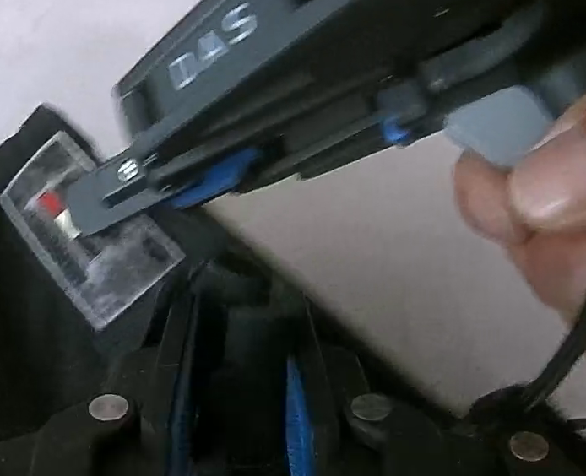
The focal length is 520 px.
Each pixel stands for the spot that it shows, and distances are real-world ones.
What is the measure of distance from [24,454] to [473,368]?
0.221 meters

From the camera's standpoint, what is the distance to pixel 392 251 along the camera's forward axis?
0.287 m

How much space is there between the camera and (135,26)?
0.467 m

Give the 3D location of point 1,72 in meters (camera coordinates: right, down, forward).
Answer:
(-0.273, -0.152, 0.422)

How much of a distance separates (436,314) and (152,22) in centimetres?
38.8

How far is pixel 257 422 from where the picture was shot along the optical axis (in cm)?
10.6

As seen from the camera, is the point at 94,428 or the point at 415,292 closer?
the point at 94,428

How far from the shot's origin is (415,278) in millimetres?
277

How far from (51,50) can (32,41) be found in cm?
3.5

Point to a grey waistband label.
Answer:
(96, 246)

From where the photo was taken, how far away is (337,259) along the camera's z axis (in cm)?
28.3

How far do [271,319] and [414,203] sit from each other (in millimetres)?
221

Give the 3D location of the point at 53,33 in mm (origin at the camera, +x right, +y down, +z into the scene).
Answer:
(-240, -204, 462)

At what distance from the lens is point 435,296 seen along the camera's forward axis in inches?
10.64

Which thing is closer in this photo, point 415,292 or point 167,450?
point 167,450

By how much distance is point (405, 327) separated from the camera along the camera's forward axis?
25.9cm

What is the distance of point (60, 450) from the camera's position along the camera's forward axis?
0.218ft
